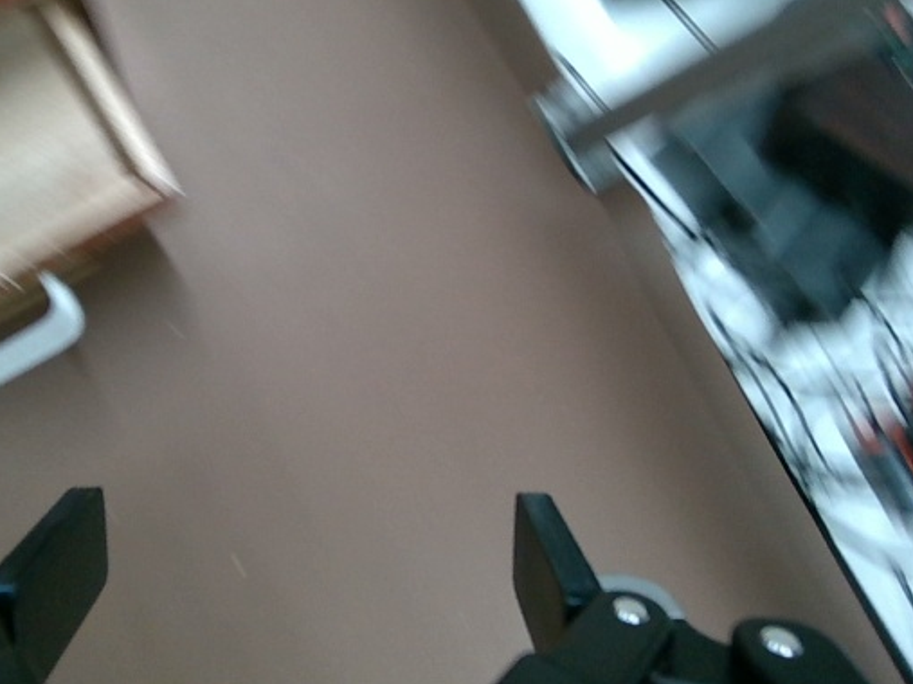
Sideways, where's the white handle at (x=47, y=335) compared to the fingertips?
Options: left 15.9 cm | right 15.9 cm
left 15.9 cm
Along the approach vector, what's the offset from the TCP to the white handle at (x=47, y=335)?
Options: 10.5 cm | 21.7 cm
21.7 cm
